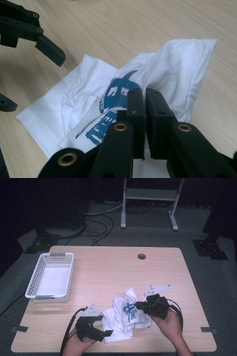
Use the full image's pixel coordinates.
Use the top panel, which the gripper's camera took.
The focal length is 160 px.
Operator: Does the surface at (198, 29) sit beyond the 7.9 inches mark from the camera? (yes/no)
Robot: Yes
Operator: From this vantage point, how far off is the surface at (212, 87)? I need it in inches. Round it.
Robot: 8 inches
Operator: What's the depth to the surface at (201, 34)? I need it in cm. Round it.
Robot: 25 centimeters
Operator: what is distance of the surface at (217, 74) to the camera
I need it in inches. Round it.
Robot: 9 inches
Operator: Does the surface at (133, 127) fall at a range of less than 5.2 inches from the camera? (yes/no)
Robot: Yes
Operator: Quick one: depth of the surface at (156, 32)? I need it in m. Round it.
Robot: 0.27 meters
